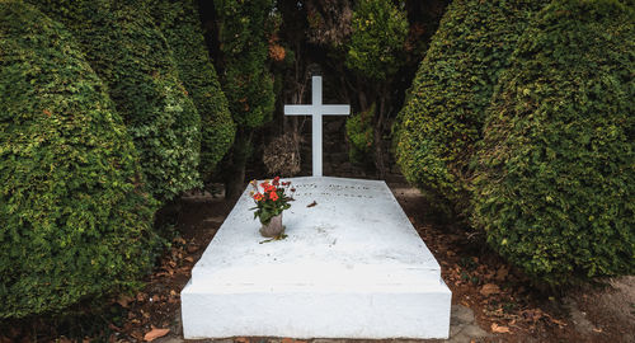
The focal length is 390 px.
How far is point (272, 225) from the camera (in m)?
3.576
